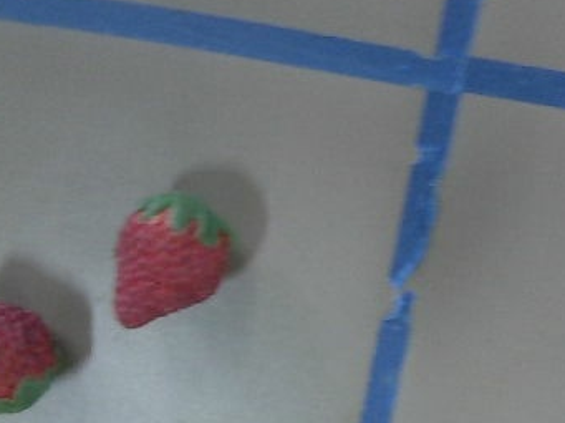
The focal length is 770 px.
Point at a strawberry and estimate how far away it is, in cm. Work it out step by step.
Position in the image: (174, 244)
Opposite edges: (119, 273), (227, 228)
Span in pixels = √((227 − 119)² + (273 − 228)²) = 117 px
Physical span ≈ 3.1 cm
Depth = focal length × physical span ÷ span in pixels = 770 × 3.1 ÷ 117 = 20.4 cm
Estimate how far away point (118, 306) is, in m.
0.208
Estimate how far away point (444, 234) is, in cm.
22.5
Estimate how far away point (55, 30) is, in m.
0.220
